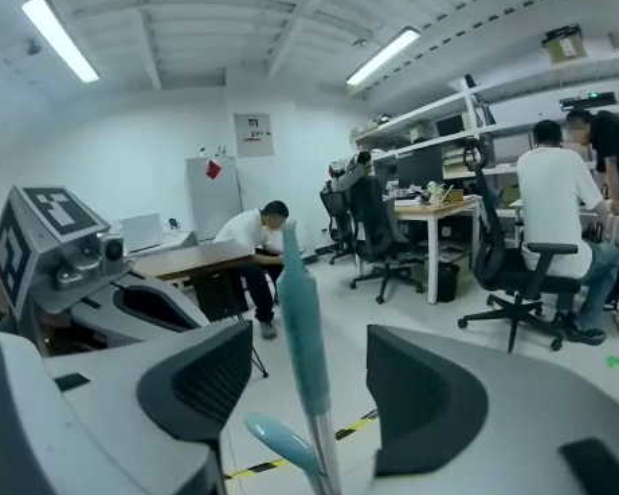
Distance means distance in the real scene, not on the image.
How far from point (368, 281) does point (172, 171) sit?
265.8 centimetres

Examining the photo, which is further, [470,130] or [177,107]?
[177,107]

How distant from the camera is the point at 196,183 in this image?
1.808 meters

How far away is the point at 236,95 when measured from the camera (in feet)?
7.021

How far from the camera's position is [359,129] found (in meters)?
2.914

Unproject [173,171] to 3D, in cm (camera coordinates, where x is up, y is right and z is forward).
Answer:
(91.7, -167.9, 210.8)

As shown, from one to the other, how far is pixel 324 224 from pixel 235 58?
2707mm

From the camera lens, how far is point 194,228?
1.914 meters

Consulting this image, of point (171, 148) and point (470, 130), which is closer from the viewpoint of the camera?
point (470, 130)

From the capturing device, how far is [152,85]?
5.701ft

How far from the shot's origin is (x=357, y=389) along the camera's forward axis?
3.056ft

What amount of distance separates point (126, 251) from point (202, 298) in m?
0.688

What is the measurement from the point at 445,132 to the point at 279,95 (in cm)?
246.5

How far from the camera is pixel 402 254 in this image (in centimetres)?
185.8

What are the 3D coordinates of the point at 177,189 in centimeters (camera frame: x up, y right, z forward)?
(68.8, -162.9, 217.3)

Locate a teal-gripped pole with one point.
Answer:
[304,344]

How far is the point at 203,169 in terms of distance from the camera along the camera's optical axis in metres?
1.819

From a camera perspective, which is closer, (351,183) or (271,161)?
(351,183)
